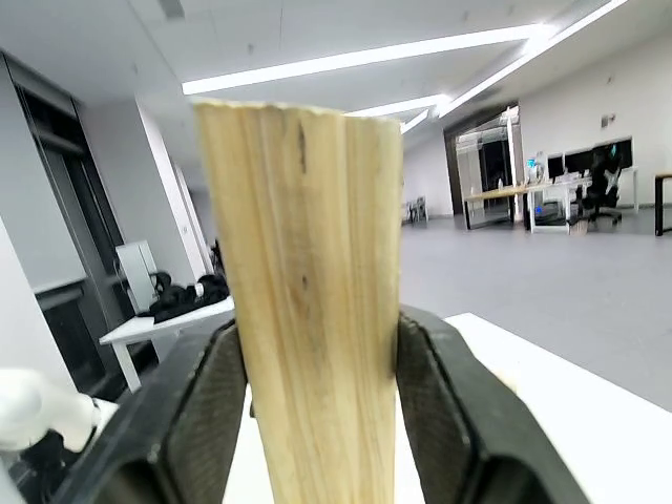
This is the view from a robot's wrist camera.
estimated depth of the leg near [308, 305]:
7.8 cm
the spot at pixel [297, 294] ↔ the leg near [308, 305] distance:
0.4 cm
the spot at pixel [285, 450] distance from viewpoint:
9.4 cm
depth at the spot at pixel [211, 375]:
6.9 cm
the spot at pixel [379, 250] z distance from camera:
7.9 cm
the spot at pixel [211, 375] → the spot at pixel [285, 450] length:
4.1 cm
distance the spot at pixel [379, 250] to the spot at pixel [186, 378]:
5.1 cm
